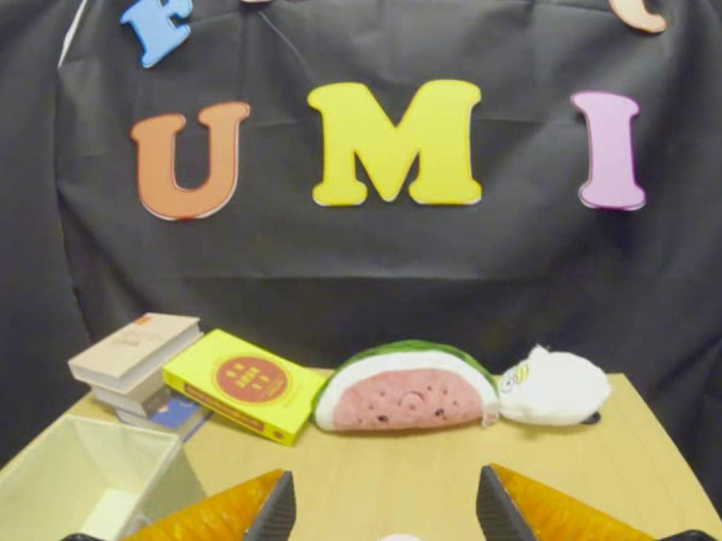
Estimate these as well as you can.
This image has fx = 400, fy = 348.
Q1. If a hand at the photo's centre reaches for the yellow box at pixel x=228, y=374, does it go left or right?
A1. left

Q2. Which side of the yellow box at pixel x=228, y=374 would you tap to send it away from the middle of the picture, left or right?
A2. right

